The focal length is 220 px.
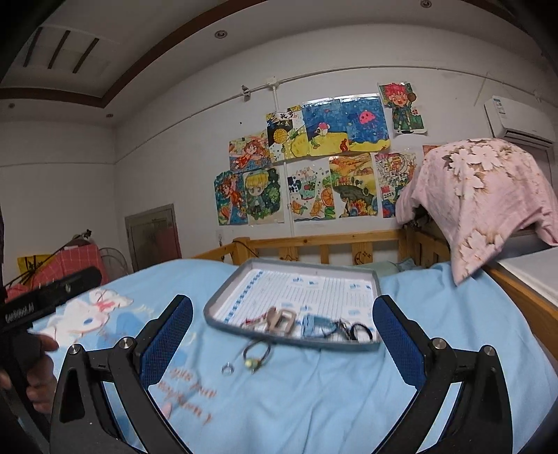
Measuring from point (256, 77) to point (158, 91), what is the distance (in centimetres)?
114.0

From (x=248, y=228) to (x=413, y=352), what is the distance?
1.400m

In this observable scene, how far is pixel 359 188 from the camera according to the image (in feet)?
3.771

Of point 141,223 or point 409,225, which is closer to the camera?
point 409,225

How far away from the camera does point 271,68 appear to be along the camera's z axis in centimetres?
119.3

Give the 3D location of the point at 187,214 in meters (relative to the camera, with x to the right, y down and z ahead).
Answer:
(-0.748, -0.169, 1.611)

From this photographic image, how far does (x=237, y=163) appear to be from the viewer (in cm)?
138.9

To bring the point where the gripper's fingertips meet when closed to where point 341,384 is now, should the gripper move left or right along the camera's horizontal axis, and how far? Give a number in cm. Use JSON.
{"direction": "right", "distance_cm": 8.0}

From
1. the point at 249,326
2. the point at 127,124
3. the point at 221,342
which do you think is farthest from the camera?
the point at 127,124

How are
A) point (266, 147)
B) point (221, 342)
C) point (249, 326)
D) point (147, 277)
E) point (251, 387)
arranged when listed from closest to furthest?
point (251, 387) < point (221, 342) < point (249, 326) < point (147, 277) < point (266, 147)

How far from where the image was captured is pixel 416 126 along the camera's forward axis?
3.151 ft

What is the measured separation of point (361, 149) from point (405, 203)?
1.369 ft

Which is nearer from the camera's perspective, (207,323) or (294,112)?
(207,323)

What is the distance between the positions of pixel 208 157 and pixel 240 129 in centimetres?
32.2

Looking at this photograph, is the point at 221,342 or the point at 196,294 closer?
the point at 221,342

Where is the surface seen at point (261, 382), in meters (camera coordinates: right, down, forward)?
(-0.028, 0.215, 0.261)

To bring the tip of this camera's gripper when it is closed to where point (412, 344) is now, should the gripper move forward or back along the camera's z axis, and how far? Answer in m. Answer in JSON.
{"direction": "back", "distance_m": 0.068}

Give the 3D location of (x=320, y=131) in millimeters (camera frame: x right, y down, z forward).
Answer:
(237, -627, 1169)

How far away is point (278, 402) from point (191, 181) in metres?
1.636

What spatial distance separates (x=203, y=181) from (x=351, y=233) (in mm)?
1106

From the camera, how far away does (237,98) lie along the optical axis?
1.316 metres

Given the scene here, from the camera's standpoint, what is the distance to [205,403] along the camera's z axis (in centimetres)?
21.0

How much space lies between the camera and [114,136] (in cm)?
194.3

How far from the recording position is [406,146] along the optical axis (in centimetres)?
100.9

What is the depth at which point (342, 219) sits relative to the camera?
1213 mm

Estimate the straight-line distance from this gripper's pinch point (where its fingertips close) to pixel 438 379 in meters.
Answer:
0.100

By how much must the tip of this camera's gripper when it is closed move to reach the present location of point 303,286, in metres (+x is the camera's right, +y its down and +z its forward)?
(0.053, 0.088, 0.381)
